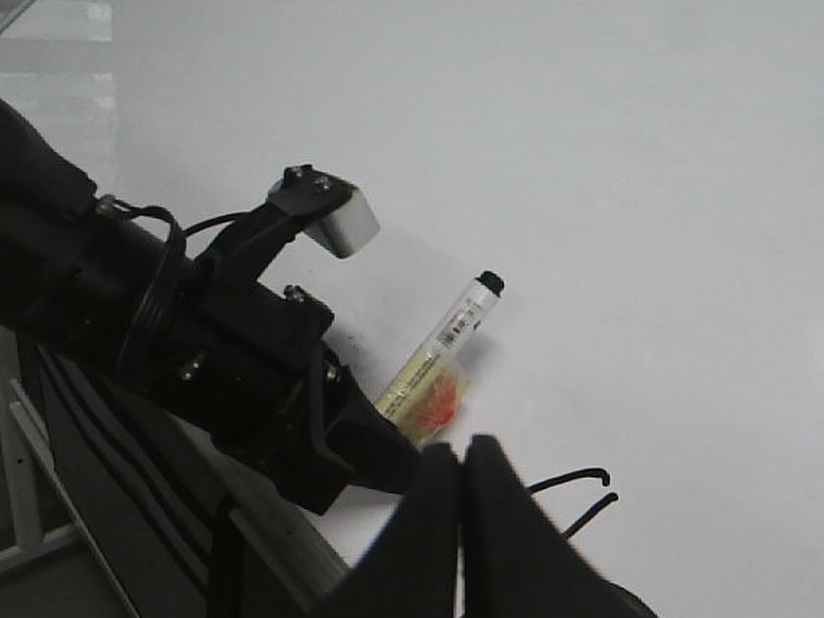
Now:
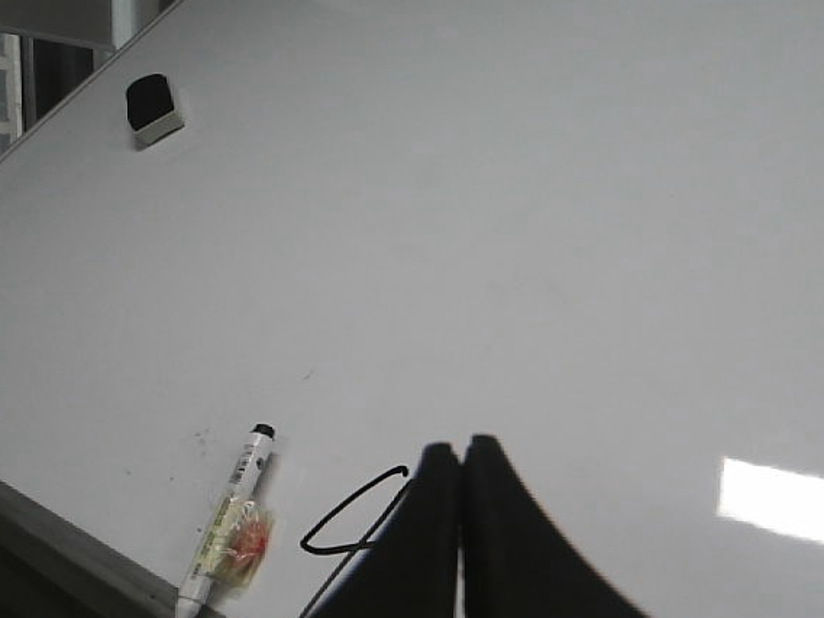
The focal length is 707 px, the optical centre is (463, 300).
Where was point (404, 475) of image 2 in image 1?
[602, 482]
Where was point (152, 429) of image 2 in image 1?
hidden
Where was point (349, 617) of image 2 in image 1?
on the gripper
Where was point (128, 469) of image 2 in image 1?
hidden
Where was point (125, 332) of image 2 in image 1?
[274, 174]
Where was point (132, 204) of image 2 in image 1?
out of view
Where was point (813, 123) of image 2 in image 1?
out of view
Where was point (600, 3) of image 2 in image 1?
out of view
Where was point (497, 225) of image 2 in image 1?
[782, 138]
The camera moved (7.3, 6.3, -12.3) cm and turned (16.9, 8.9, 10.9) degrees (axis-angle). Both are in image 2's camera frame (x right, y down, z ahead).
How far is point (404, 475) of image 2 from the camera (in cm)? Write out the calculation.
Match in image 1: (602, 482)
Lens distortion: small
With the camera's turn undone = (602, 482) rotated by (-16.9, -8.9, -10.9) degrees = (557, 698)
Disparity in y = 698 − 475 = 223 px
Pixels from centre = 698 − 300 = 398 px
Depth = (focal length × move down − pixels from centre × move ahead) / disparity = (707 × 6.3 − 398 × (-12.3)) / 223 = (4454.1 − (-4895.4)) / 223 = 9349.5 / 223 = 41.9 cm
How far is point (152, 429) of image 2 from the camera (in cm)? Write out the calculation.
Match in image 1: hidden, so can't triangulate
Depth by eye ≈ 51.0 cm
